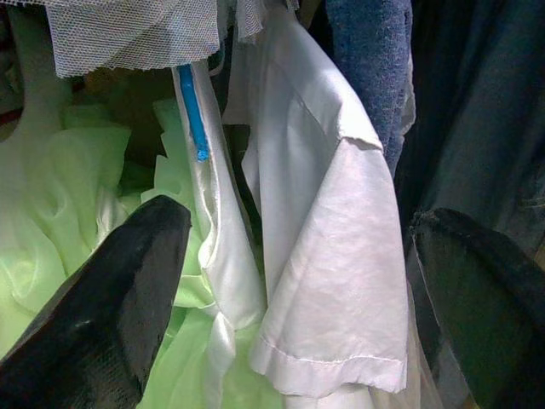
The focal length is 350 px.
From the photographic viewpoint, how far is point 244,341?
265 millimetres

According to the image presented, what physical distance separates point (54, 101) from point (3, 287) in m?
0.184

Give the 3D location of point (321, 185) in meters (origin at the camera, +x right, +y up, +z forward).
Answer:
(0.027, 0.008, 0.191)

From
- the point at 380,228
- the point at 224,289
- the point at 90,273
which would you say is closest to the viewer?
the point at 90,273

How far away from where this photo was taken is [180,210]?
0.096m

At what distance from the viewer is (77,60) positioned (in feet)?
0.392

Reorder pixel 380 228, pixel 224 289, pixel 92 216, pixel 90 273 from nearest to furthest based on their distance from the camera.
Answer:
pixel 90 273
pixel 380 228
pixel 224 289
pixel 92 216

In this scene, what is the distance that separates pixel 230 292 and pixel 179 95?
14.6 cm

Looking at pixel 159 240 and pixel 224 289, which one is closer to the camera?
pixel 159 240

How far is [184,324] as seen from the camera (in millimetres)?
308

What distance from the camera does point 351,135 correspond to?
6.75 inches

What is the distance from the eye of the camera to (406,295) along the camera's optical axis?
21.5 centimetres

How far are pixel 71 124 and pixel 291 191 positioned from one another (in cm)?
24.5

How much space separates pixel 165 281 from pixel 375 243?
0.131 m

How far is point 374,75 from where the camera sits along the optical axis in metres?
0.183

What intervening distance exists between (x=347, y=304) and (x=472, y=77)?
10.60 inches

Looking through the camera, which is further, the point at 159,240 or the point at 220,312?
the point at 220,312

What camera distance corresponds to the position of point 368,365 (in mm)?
232

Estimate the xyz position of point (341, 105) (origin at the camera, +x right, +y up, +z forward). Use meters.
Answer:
(0.036, 0.049, 0.178)

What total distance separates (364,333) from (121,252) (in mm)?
186

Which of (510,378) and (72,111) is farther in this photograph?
(72,111)

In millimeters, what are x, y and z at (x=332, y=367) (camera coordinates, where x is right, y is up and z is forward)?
(39, -108, 220)

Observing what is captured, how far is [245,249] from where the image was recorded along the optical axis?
0.266 metres
